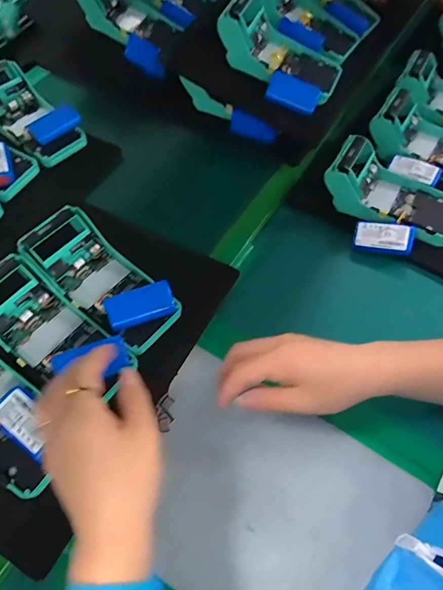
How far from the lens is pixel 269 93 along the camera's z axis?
540 millimetres

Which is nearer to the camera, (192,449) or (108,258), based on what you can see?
(192,449)

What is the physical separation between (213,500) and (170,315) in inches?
7.11

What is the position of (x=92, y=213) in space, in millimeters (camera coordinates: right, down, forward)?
(-166, -104, 512)

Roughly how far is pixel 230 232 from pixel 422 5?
57.6cm

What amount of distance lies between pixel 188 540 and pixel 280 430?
0.13m

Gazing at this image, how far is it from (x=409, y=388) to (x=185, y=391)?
0.693ft

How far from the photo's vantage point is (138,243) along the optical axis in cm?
48.8

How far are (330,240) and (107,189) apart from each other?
12.84 inches

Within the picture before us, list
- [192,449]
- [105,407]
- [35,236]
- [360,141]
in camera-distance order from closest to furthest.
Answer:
[105,407], [192,449], [35,236], [360,141]

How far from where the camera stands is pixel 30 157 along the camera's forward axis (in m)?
0.54

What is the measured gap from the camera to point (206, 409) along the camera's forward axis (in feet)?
1.29

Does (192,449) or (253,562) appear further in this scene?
(192,449)

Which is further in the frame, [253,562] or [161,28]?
[161,28]

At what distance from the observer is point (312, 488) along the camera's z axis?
35.6 centimetres

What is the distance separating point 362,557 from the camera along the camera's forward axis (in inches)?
12.65

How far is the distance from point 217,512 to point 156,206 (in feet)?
1.40

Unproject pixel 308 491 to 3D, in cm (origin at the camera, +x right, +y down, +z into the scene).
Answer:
(8.0, 18.2, 35.4)

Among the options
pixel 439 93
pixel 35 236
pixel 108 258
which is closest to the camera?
pixel 35 236

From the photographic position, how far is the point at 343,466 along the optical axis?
14.42 inches

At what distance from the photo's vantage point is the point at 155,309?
0.40m

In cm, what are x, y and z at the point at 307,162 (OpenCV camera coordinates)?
(11.3, -17.4, 53.4)

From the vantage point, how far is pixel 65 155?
0.56 meters
